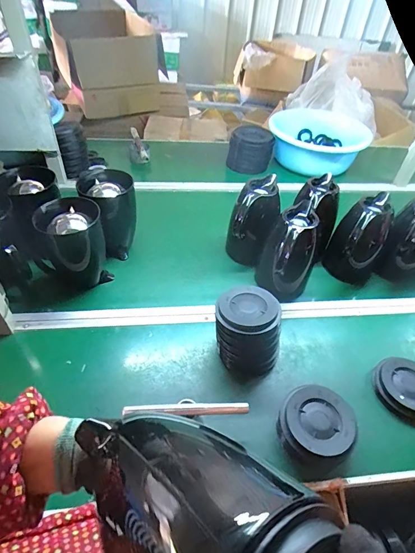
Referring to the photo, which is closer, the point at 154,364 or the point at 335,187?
the point at 154,364

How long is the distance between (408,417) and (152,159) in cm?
108.6

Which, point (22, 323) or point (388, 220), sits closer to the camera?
point (22, 323)

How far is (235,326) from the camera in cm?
59.3

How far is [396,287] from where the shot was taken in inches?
34.70

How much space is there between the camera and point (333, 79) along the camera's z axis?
178.8 cm

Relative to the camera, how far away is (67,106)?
176.9 centimetres

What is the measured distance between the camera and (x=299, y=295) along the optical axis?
0.828 metres

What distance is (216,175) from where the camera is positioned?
137.8 centimetres

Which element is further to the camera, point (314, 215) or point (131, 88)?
point (131, 88)

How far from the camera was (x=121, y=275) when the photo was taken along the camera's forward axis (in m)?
0.826

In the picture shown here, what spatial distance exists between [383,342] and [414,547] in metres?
0.358

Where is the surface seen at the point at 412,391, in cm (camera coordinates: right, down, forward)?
(39.2, 22.1, 64.0)

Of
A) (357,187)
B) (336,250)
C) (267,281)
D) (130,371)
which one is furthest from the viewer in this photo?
(357,187)

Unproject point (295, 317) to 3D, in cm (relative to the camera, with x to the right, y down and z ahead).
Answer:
(20.1, 9.3, 76.6)

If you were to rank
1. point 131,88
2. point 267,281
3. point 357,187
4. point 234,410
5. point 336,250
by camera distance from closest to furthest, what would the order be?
point 234,410 → point 267,281 → point 336,250 → point 357,187 → point 131,88

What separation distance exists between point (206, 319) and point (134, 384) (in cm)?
20.6

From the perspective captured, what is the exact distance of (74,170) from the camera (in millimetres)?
1065

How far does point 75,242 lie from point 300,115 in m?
1.091

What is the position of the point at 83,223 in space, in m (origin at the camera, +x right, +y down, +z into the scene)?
(-0.262, -0.112, 0.708)

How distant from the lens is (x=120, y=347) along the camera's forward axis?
2.242ft

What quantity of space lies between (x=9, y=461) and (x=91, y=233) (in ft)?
1.609

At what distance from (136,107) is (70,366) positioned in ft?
4.940
